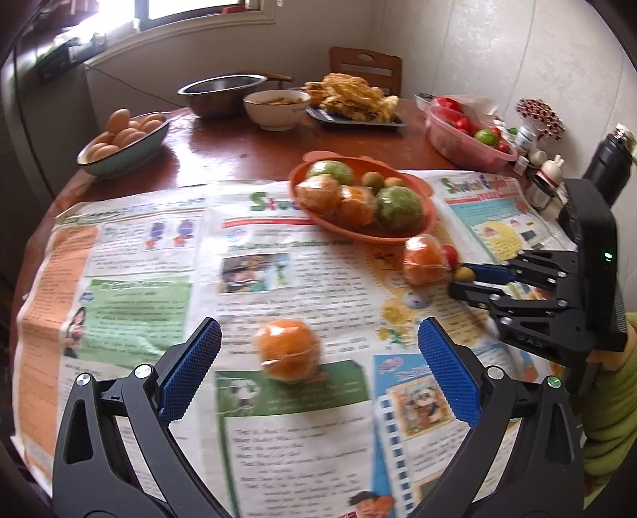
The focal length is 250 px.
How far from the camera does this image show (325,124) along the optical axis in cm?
41.7

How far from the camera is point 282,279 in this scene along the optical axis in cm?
19.8

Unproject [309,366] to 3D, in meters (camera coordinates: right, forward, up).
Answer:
(-0.005, 0.131, -0.064)

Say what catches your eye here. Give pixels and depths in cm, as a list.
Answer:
- plastic-wrapped orange (289, 351): 12.6 cm
- newspaper (131, 259): 19.3 cm

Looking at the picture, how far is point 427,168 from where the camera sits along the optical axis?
35.8cm

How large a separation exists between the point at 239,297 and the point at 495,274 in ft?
0.746

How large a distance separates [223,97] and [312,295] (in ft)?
1.316

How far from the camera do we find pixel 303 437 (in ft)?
0.411

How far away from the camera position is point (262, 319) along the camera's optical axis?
175 mm

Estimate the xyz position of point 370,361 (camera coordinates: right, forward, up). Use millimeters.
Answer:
(38, 163, -77)

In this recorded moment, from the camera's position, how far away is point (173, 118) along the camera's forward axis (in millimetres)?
437

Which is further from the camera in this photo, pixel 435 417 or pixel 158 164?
pixel 158 164

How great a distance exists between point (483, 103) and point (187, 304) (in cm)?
65.9

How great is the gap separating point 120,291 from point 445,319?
0.294 metres

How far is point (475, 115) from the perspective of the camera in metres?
0.420

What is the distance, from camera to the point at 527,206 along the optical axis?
344mm

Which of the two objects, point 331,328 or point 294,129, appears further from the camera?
point 294,129

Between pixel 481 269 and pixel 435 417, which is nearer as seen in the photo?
pixel 435 417
